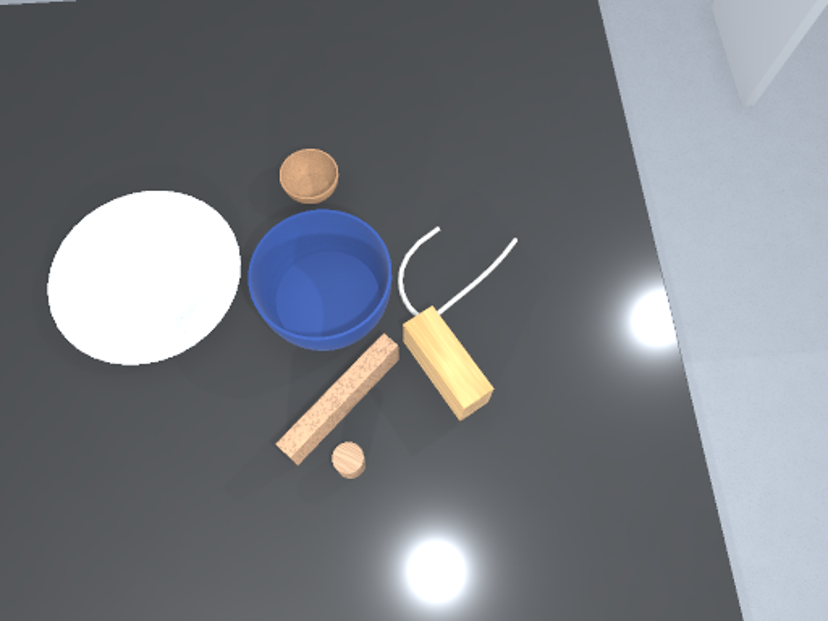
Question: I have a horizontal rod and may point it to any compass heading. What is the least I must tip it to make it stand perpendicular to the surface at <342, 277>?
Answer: 90°

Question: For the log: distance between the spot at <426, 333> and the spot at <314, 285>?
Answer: 19 cm

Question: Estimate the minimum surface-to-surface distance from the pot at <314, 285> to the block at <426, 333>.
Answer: 3 cm

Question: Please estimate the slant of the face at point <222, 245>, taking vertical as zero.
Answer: 77°

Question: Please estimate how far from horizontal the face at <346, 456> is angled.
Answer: 0°

